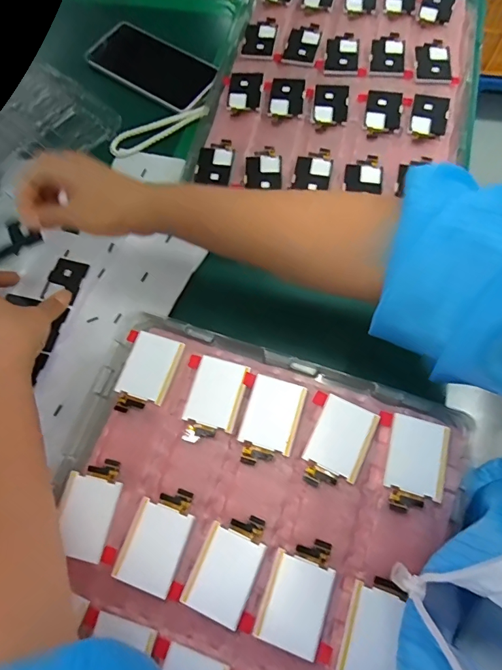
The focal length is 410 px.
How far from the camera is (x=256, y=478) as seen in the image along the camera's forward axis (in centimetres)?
25.9

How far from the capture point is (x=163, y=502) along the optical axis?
0.26m

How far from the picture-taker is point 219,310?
0.40 m

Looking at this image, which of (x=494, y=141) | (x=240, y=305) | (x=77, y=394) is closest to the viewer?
(x=77, y=394)

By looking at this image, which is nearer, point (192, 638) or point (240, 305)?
point (192, 638)

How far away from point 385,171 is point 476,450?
32.6 centimetres

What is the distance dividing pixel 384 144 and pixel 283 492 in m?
0.32

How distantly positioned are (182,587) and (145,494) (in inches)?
2.26

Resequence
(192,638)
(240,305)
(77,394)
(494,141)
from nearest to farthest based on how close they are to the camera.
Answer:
(192,638)
(77,394)
(240,305)
(494,141)

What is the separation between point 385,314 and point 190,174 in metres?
0.23

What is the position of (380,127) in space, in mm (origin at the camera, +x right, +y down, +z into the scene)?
(122, -195, 384)

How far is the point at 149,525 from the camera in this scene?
0.817ft

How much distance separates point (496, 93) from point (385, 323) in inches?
52.01

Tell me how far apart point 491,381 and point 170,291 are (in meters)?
0.28

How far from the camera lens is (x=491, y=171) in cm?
139.6

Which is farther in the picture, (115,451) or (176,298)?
(176,298)

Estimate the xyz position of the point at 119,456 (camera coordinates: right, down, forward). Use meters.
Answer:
(-0.087, 0.080, 0.268)

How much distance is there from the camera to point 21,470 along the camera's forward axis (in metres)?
0.24

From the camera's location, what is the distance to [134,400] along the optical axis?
0.913 ft

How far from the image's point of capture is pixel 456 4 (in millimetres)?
425

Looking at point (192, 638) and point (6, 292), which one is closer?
point (192, 638)

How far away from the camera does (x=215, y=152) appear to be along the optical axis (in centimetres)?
38.9

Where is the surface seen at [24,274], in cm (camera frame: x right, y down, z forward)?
(-22.5, -6.0, 40.5)
